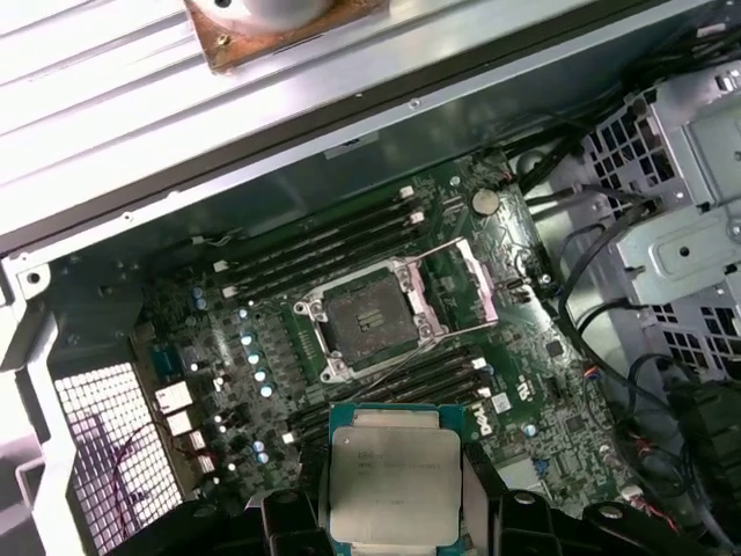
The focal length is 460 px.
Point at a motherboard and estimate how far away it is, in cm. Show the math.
Position in the image: (410, 294)
Endpoints: (176, 441), (554, 325)
Span in the image = √((554 − 176)² + (441 − 325)²) = 395 px
True span ≈ 29.3 cm
Distance = focal length × true span ÷ span in the image = 460 × 29.3 ÷ 395 = 34.1 cm
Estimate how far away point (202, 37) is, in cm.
36.9
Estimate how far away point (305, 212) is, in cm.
34.9
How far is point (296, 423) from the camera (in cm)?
34.1
